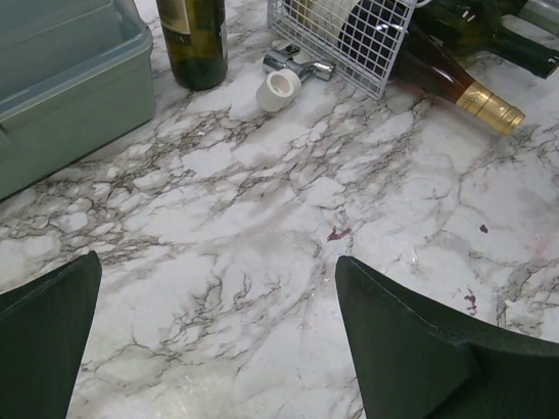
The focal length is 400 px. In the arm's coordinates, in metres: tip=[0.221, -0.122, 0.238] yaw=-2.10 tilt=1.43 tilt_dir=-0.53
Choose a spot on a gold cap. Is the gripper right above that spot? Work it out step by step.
Gold cap: at (478, 99)
Where the gripper would land: (237, 375)
Offset right in the picture ≈ 0.263 m
Offset up in the picture ≈ 0.266 m
Picture right, in the arm's axes = (cos(yaw), sin(yaw)) = (cos(-2.10), sin(-2.10)) = (-0.505, -0.863)
Picture up, in the arm's axes = (-sin(yaw), cos(yaw)) = (0.863, -0.505)
Move = offset right × picture right + offset up × picture up = 0.263 × (-0.505, -0.863) + 0.266 × (0.863, -0.505) = (0.097, -0.361) m
New position = tip + move = (0.221, -0.122) + (0.097, -0.361) = (0.318, -0.483) m
Distance to move = √(0.097² + (-0.361)²) = 0.374 m
Lined up (within 0.02 m)? 0.374 ≥ 0.02, so no
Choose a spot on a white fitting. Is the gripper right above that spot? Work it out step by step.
White fitting: at (280, 87)
Where the gripper would land: (237, 375)
Offset right in the picture ≈ 0.052 m
Offset up in the picture ≈ 0.301 m
Picture right, in the arm's axes = (cos(yaw), sin(yaw)) = (cos(-2.10), sin(-2.10)) = (-0.505, -0.863)
Picture up, in the arm's axes = (-sin(yaw), cos(yaw)) = (0.863, -0.505)
Move = offset right × picture right + offset up × picture up = 0.052 × (-0.505, -0.863) + 0.301 × (0.863, -0.505) = (0.234, -0.197) m
New position = tip + move = (0.221, -0.122) + (0.234, -0.197) = (0.455, -0.319) m
Distance to move = √(0.234² + (-0.197)²) = 0.306 m
Lined up (within 0.02 m)? 0.306 ≥ 0.02, so no
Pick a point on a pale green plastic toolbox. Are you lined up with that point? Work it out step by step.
Pale green plastic toolbox: at (29, 74)
Where the gripper would land: (237, 375)
Offset right in the picture ≈ -0.180 m
Offset up in the picture ≈ 0.230 m
Picture right, in the arm's axes = (cos(yaw), sin(yaw)) = (cos(-2.10), sin(-2.10)) = (-0.505, -0.863)
Picture up, in the arm's axes = (-sin(yaw), cos(yaw)) = (0.863, -0.505)
Move = offset right × picture right + offset up × picture up = -0.180 × (-0.505, -0.863) + 0.230 × (0.863, -0.505) = (0.289, 0.039) m
New position = tip + move = (0.221, -0.122) + (0.289, 0.039) = (0.510, -0.083) m
Distance to move = √(0.289² + 0.039²) = 0.292 m
Lined up (within 0.02 m)? 0.292 ≥ 0.02, so no
